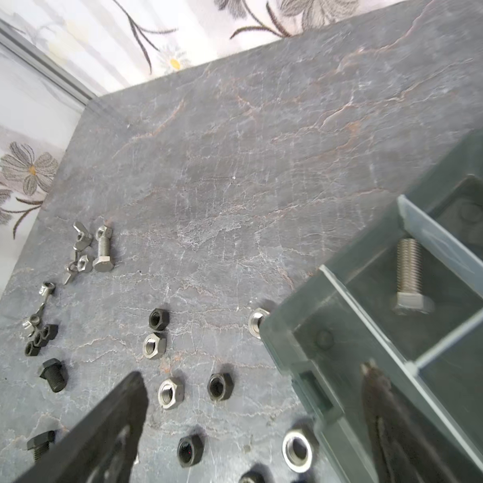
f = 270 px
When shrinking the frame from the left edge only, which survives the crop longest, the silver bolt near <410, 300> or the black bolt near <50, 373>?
The silver bolt.
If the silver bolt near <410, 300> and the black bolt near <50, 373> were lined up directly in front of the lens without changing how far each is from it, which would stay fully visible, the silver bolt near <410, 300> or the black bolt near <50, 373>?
The silver bolt.
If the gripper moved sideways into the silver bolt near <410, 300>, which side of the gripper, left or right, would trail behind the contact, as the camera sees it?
Left.
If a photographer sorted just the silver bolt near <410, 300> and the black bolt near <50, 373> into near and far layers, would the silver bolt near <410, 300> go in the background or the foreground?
The foreground.
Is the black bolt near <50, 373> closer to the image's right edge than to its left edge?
No.
